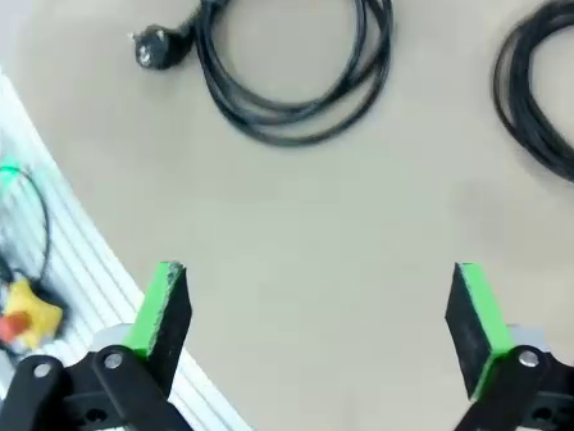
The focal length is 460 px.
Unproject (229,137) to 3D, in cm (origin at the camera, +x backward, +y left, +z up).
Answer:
(-36.2, 4.5, 6.1)

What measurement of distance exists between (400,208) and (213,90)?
172 mm

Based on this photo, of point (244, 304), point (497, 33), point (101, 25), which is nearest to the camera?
point (497, 33)

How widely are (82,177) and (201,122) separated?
0.143 meters

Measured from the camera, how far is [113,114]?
40.3 centimetres

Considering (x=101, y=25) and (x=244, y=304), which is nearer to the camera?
(x=244, y=304)

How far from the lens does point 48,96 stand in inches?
17.16

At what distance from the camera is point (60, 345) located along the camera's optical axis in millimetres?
640

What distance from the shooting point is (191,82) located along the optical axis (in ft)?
1.222

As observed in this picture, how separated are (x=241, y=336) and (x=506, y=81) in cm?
27.9

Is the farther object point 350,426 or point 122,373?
point 350,426

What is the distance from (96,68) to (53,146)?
94 millimetres

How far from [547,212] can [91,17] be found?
44.6 cm

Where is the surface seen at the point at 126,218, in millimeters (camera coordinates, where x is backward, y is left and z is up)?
(-401, 145, -4)

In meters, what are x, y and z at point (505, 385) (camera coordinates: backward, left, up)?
(-0.086, -0.045, -0.036)

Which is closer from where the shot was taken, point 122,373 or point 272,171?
point 122,373

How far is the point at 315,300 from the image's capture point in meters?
0.342

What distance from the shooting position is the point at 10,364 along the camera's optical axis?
66.7 cm

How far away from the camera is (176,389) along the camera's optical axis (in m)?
0.566

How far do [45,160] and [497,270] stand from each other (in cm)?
62.5

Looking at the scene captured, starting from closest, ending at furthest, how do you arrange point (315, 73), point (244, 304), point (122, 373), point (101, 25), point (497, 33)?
point (122, 373) → point (497, 33) → point (315, 73) → point (244, 304) → point (101, 25)

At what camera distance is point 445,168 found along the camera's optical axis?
1.005 ft

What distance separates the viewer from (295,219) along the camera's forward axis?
34.6 centimetres
